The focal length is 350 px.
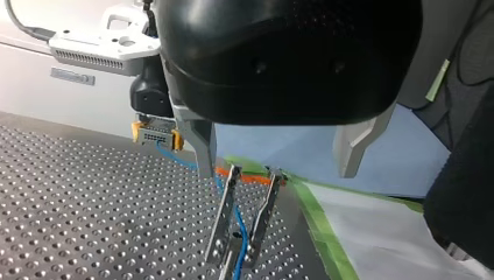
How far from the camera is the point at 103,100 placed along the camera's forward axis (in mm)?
1075

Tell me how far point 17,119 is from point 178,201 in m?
0.328

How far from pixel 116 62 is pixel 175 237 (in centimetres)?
20.0

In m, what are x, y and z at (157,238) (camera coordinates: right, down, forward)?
(-0.103, 0.097, 0.393)

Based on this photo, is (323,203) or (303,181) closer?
(323,203)

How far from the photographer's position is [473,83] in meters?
0.969

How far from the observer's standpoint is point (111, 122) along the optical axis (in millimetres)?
1105

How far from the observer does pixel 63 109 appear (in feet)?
3.467

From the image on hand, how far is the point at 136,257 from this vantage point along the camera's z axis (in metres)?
0.354

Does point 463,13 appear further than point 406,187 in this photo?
Yes

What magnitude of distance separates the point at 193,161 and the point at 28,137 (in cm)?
25.4

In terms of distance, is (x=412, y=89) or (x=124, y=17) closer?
(x=124, y=17)

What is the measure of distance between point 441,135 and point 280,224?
0.755 m

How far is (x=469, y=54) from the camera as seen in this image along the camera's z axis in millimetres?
1008

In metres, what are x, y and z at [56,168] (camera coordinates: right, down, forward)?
(-0.259, 0.023, 0.473)

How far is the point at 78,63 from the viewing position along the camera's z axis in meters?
0.328

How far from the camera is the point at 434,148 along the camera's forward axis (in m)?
0.946
